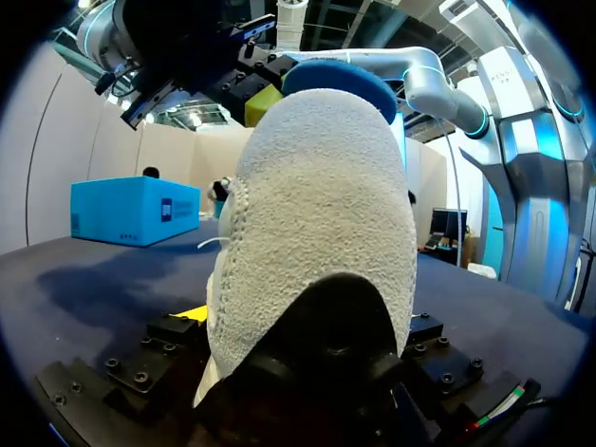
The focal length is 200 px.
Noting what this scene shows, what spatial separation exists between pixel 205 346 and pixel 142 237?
352 millimetres

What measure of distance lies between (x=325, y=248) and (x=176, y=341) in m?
0.073

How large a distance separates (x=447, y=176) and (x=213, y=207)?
3.432 m

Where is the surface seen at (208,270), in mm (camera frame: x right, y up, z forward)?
(-124, -64, 253)

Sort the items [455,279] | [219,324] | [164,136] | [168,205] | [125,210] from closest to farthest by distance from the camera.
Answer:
[219,324] < [455,279] < [125,210] < [168,205] < [164,136]

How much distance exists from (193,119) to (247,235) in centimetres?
521.8

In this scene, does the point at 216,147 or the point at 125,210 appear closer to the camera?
the point at 125,210

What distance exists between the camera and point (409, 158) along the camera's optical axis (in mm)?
2075

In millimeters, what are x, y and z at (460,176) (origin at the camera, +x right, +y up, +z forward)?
(2497, 734, 2274)

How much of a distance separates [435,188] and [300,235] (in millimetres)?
3029

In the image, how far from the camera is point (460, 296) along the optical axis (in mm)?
181

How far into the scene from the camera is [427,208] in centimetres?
228.2

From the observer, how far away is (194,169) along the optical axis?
2355 millimetres

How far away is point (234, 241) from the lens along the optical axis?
0.064 metres

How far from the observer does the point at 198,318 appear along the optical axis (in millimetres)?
83

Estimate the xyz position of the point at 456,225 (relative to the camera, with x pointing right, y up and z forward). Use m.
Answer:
(1.851, -0.008, 1.821)

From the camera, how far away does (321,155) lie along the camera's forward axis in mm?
66

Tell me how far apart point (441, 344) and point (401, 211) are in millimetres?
69

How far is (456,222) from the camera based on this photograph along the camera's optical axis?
1822 mm

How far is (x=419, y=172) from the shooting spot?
2.159m

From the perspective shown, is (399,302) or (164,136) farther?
(164,136)

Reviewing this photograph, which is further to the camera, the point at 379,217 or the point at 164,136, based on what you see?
the point at 164,136

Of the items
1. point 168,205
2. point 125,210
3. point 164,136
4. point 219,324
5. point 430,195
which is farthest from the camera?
point 430,195
